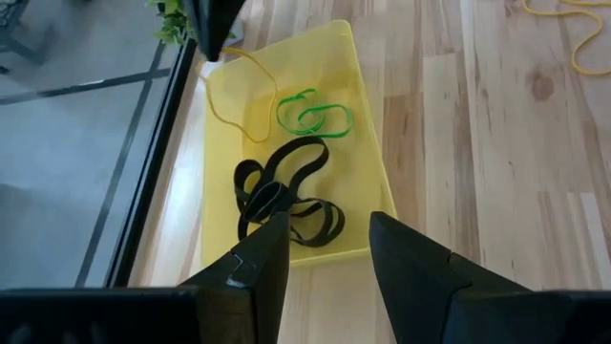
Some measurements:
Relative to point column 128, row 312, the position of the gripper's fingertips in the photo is higher.
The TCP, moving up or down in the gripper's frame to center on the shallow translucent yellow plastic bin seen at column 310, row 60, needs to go 5.8 centimetres up.
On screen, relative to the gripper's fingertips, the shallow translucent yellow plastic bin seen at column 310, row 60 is higher.
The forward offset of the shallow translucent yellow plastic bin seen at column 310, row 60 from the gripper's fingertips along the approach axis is 31.7 centimetres.
